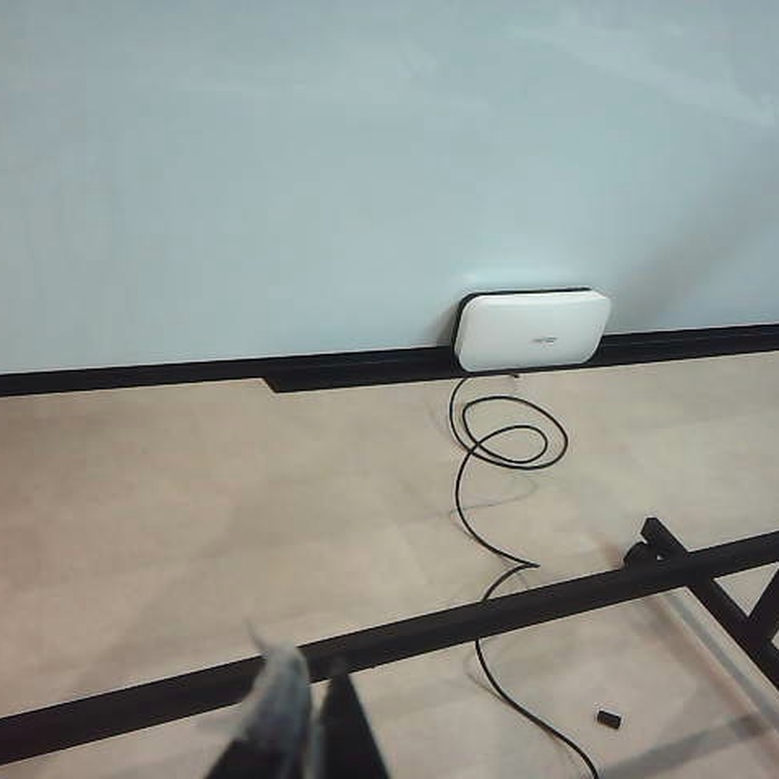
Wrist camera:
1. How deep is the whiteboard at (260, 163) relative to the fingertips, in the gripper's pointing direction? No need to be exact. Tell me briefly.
40 cm or so.
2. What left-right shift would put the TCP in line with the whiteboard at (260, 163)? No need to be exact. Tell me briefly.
7 cm left, approximately.
